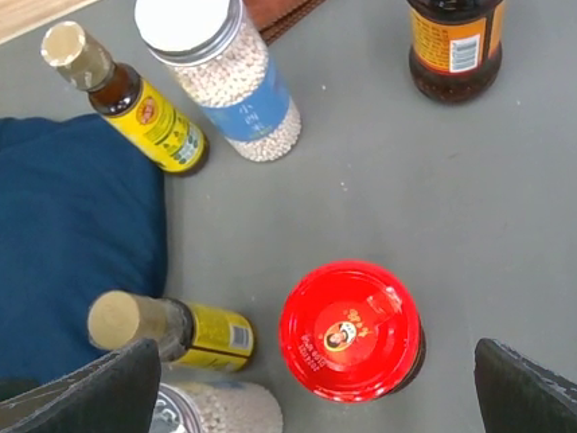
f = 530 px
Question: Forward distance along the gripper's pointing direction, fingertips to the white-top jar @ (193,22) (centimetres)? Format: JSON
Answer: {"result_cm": 20.3}

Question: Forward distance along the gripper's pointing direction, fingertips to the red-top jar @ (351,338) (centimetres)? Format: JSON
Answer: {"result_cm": 5.4}

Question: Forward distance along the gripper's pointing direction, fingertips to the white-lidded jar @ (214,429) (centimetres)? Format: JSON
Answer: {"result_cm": 3.0}

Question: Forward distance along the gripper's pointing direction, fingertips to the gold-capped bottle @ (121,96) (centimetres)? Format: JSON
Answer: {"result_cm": 21.5}

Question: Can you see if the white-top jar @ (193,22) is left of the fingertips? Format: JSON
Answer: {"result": true}

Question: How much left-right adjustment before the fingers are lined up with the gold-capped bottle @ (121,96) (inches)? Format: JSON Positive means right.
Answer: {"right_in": -4.9}

